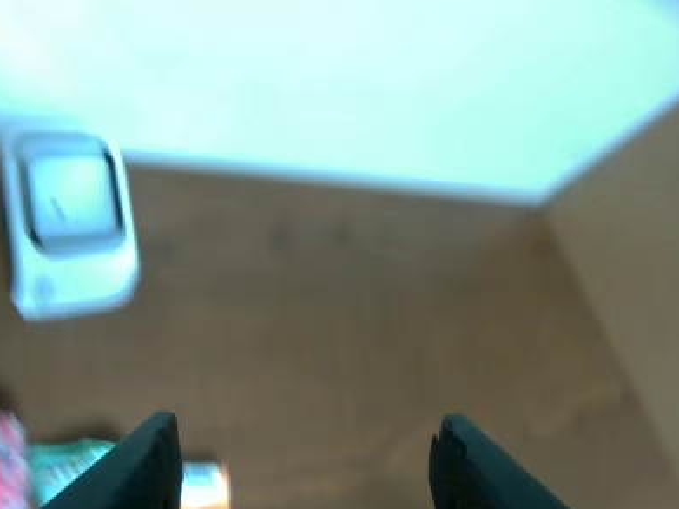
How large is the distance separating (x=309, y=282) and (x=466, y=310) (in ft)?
0.778

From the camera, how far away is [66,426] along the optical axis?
1.360ft

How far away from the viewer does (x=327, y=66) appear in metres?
0.532

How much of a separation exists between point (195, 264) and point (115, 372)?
13.6cm

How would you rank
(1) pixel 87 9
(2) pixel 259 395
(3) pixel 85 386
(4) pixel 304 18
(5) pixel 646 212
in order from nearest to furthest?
(1) pixel 87 9, (3) pixel 85 386, (4) pixel 304 18, (2) pixel 259 395, (5) pixel 646 212

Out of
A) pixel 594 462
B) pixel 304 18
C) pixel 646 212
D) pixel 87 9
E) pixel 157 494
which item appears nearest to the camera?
pixel 157 494

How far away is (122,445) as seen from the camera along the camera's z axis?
78 millimetres

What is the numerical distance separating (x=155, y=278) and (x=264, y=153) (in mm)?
192

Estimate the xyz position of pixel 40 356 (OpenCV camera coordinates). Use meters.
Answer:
(-0.234, 0.080, 0.428)

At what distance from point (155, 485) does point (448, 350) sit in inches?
24.84

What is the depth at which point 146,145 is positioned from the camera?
1.799ft

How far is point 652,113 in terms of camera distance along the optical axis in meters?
0.832

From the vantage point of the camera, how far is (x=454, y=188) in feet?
2.773

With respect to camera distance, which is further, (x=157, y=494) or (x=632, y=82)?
(x=632, y=82)

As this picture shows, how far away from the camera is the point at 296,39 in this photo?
19.20 inches

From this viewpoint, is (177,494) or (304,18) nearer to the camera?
(177,494)

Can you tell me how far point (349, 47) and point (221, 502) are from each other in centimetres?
40.2

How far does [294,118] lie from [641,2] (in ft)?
1.252

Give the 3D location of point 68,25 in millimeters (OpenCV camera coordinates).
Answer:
(-202, -171, 403)

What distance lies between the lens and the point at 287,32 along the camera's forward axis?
47.9cm

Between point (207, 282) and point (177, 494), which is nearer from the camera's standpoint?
point (177, 494)

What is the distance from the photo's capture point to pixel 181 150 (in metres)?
0.574

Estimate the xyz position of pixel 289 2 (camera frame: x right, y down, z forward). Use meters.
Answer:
(-0.041, -0.204, 0.451)
